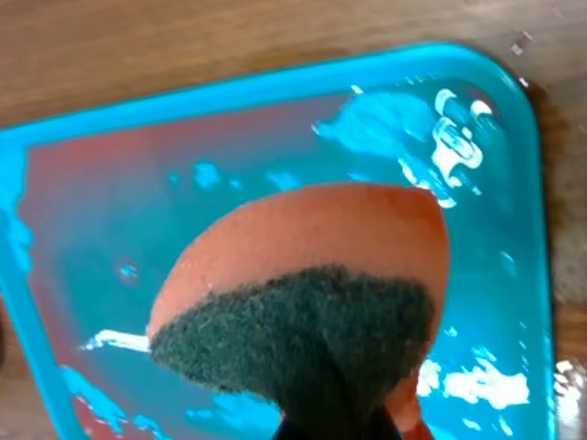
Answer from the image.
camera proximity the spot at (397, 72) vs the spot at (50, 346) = spot at (397, 72)
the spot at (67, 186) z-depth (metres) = 0.378
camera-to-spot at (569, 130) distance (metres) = 0.222
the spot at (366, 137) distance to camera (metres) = 0.265
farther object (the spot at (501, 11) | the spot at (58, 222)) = spot at (58, 222)
